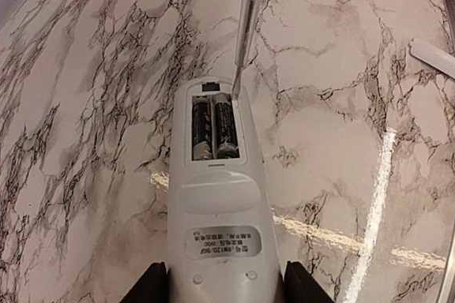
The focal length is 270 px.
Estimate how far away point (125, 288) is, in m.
0.171
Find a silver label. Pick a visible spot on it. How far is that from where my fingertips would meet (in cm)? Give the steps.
Where the fingertips would meet: pixel (226, 276), depth ≈ 9.3 cm
Silver label: pixel (219, 241), depth ≈ 8.8 cm
Forward = object depth − fingertip depth = 8.8 − 9.3 = -0.5 cm
Right of the fingertips ≈ -0.2 cm
Down from the fingertips ≈ -1.7 cm
Total distance = √(forward² + right² + down²) = √((-0.5)² + (-0.2)² + (-1.7)²) = 1.8 cm
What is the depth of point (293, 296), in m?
0.077
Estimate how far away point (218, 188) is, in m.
0.101
